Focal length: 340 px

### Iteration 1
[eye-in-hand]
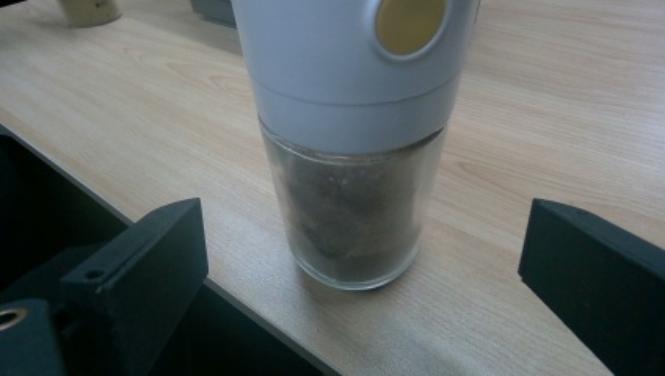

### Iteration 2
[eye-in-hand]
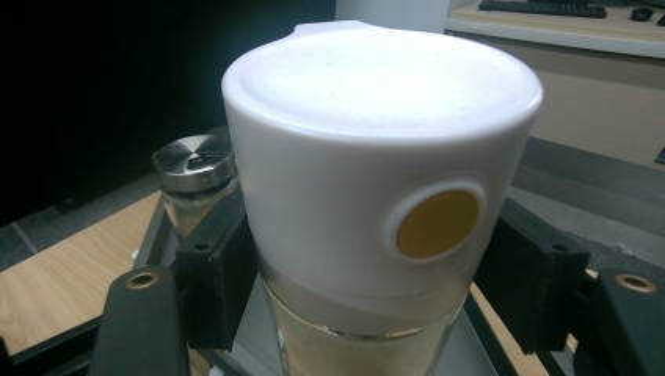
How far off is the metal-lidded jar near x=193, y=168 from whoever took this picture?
0.208 metres
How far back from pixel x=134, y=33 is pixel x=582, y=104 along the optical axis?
0.528 metres
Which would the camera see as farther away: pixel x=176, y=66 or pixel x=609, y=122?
pixel x=609, y=122
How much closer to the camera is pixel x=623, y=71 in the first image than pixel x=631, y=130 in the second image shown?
0.887 metres
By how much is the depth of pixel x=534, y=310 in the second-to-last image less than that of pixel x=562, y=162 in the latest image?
1.600 metres
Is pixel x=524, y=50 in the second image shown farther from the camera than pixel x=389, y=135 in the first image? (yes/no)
yes
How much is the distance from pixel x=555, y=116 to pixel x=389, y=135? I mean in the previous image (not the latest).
0.176 metres
